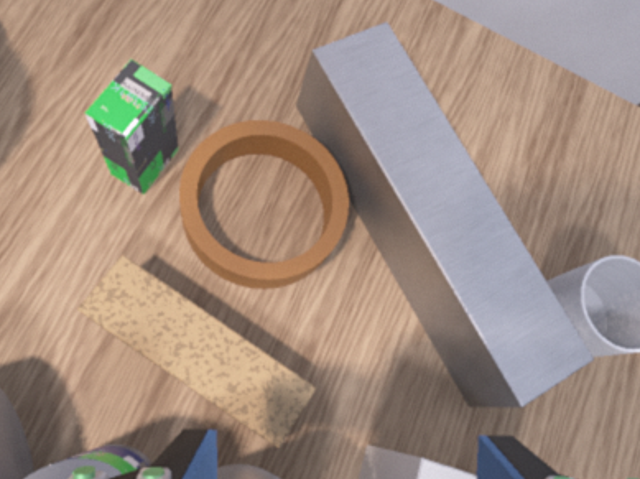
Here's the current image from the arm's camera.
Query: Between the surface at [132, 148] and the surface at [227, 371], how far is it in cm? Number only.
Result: 12
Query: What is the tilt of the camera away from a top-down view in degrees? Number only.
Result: 22
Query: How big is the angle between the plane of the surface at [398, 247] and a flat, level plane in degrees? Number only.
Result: 90
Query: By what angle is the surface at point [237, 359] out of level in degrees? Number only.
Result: 0
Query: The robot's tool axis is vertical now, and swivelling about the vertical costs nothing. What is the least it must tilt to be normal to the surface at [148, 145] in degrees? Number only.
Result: 90
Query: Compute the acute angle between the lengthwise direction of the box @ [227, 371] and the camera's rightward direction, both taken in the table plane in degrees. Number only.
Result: 33
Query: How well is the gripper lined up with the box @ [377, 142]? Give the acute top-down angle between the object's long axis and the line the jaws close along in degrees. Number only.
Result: 60
